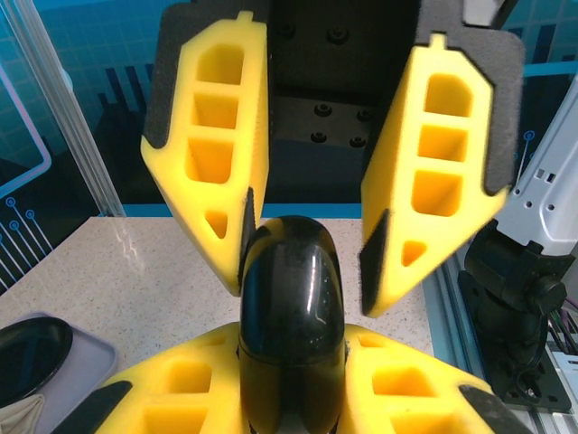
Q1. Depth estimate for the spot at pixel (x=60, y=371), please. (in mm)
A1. The camera is 455 millimeters from the spot at pixel (x=60, y=371).

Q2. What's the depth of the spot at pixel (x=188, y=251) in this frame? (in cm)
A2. That's 64.8 centimeters.

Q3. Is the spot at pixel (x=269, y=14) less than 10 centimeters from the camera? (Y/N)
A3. Y

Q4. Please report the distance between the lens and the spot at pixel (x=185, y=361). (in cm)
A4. Close to 6.8 centimeters.

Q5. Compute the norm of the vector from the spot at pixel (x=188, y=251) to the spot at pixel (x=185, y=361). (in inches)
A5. 23.8 inches or so.

